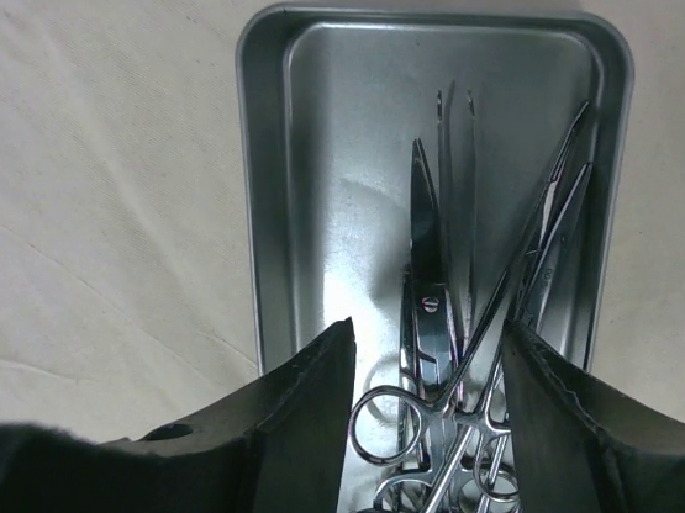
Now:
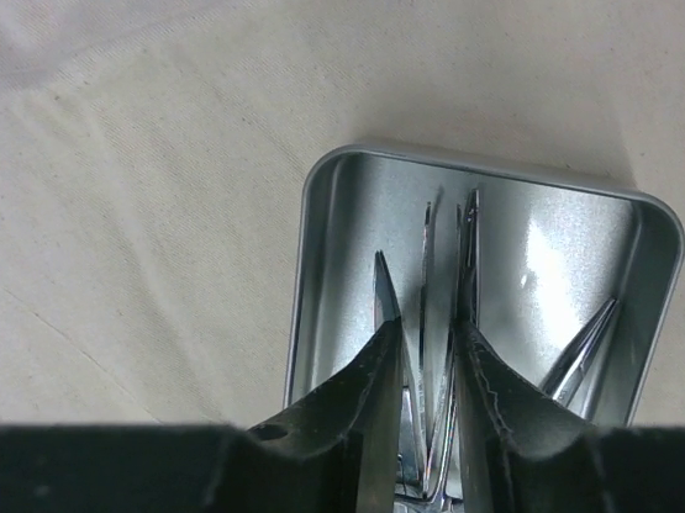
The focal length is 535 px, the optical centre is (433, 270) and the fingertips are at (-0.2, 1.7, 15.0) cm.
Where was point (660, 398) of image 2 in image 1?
[648, 265]
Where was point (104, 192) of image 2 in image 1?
[70, 112]
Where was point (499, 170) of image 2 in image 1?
[441, 10]
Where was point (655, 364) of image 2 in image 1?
[637, 224]
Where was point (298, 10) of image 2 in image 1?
out of view
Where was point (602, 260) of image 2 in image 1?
[564, 113]
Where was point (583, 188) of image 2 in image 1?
[524, 18]
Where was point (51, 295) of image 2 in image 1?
[41, 224]
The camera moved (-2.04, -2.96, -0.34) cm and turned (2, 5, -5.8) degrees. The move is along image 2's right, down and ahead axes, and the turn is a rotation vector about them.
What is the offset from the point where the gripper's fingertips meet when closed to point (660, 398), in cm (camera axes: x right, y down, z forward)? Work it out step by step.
Same point in image 1: (648, 265)
Lens distortion: small
With the camera's turn undone = (648, 265) rotated by (-2, -5, 5.8) degrees = (594, 302)
Disparity in y = 302 - 398 = -96 px
Pixels from centre = 302 - 270 = 32 px
Depth = (focal length * move down - pixels from centre * move ahead) / disparity = (535 * (-2.96) - 32 * (-0.34)) / (-96) = (-1583.6 - (-10.88)) / (-96) = -1572.72 / (-96) = 16.4 cm
Right of the camera = (x - centre x) * depth / focal length = (660 - 433) * 16.4 / 535 = 7.0 cm
Down from the camera = (y - centre y) * depth / focal length = (398 - 270) * 16.4 / 535 = 3.9 cm
From the fingertips = (right, down, depth) - fingertips = (7.0, 3.9, 16.4) - (-0.2, 1.7, 15.0) = (7.2, 2.2, 1.4) cm
Between the fingers? no
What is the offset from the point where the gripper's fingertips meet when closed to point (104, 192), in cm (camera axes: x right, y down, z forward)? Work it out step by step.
Same point in image 1: (70, 112)
Lens distortion: small
With the camera's turn undone = (70, 112) rotated by (-2, -5, 5.8) degrees = (21, 82)
Disparity in y = 82 - 192 = -110 px
Pixels from centre = 82 - 270 = -188 px
Depth = (focal length * move down - pixels from centre * move ahead) / disparity = (535 * (-2.96) - (-188) * (-0.34)) / (-110) = (-1583.6 - 63.92) / (-110) = -1647.52 / (-110) = 15.0 cm
Right of the camera = (x - centre x) * depth / focal length = (104 - 433) * 15.0 / 535 = -9.2 cm
Down from the camera = (y - centre y) * depth / focal length = (192 - 270) * 15.0 / 535 = -2.2 cm
From the fingertips = (right, down, depth) - fingertips = (-9.2, -2.2, 15.0) - (-0.2, 1.7, 15.0) = (-9.0, -3.9, 0.0) cm
Between the fingers? no
